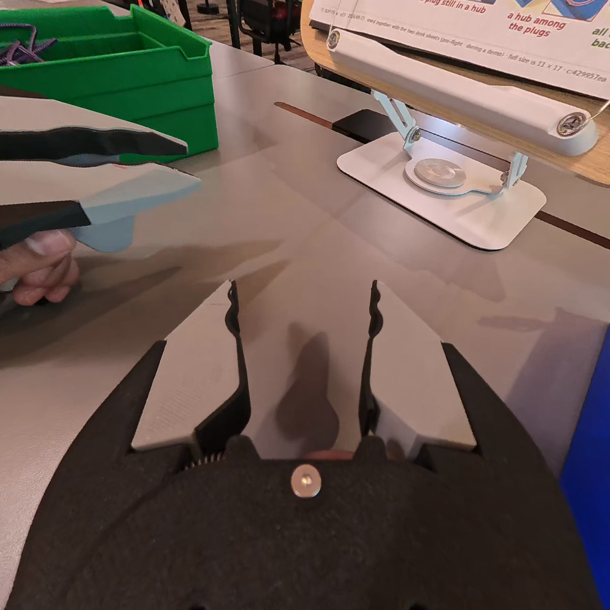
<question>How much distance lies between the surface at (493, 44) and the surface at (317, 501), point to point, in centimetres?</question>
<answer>The distance is about 26.8 centimetres.</answer>
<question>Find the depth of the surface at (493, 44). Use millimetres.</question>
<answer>I'd estimate 167 millimetres.</answer>
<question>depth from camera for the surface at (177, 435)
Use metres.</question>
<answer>Close to 0.061 metres.</answer>
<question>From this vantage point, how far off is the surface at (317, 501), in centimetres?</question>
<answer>Roughly 4.7 centimetres.</answer>
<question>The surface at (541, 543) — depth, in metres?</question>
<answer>0.045 metres from the camera.</answer>
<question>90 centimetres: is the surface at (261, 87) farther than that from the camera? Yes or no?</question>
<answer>no</answer>
